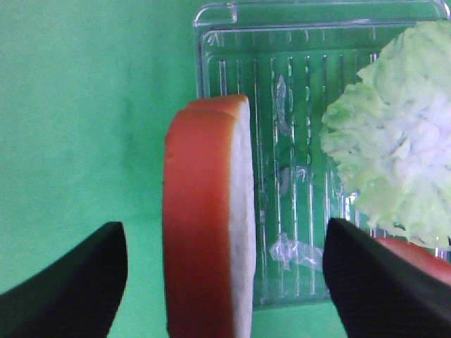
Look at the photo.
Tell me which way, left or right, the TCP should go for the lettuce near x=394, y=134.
Right.
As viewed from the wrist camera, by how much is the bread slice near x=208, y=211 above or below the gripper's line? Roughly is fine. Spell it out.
Twenty-six millimetres up.
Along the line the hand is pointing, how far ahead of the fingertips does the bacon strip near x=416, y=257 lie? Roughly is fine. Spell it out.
Seventy-two millimetres.
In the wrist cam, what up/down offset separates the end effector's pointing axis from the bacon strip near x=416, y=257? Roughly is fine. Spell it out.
Sixty-one millimetres down.
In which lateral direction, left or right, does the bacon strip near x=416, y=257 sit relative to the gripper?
Right.
